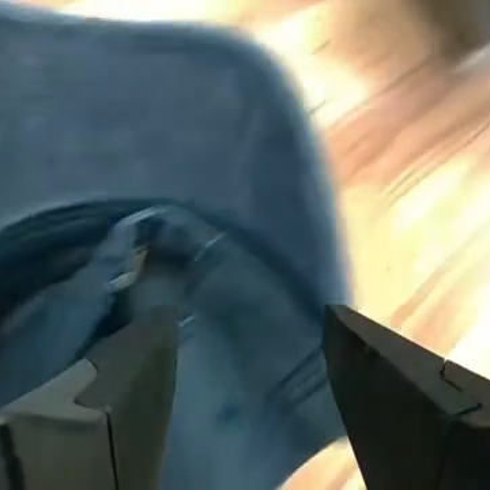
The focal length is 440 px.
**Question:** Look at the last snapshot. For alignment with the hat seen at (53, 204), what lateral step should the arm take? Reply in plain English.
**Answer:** 7.3 centimetres to the left, roughly.

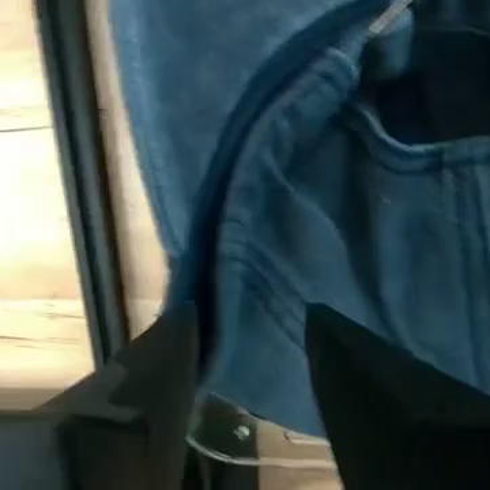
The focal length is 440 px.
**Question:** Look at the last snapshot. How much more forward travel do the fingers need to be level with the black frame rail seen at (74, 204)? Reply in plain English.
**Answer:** Looks like 14.9 centimetres.

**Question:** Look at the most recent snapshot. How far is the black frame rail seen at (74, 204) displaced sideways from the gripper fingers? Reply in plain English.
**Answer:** Estimate: 9.4 centimetres to the left.

